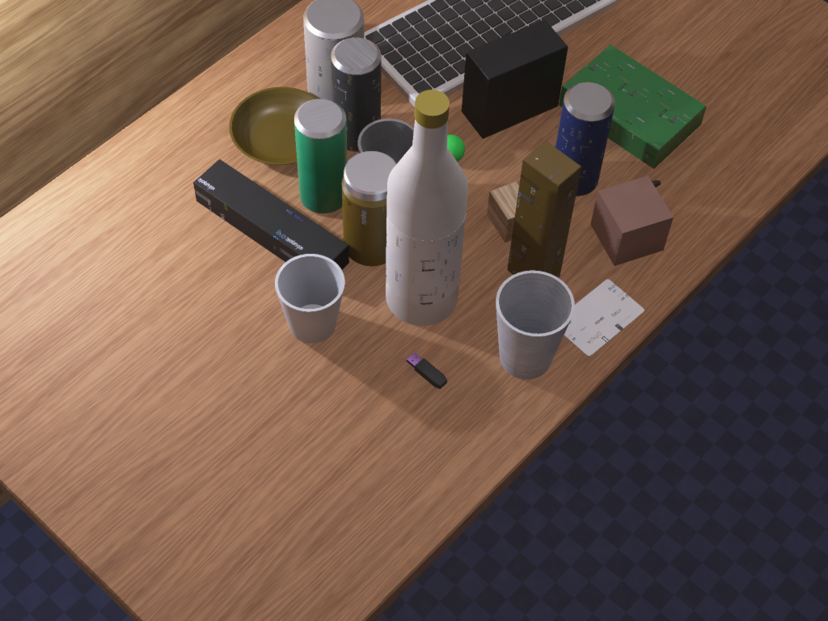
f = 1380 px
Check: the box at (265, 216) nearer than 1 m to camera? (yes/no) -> no
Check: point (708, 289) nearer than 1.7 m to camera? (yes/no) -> no
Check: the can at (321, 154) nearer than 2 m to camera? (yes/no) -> yes
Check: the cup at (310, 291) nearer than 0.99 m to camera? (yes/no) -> no
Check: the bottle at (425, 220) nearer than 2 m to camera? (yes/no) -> yes
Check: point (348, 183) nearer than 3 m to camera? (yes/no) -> yes
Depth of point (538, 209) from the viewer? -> approx. 1.35 m
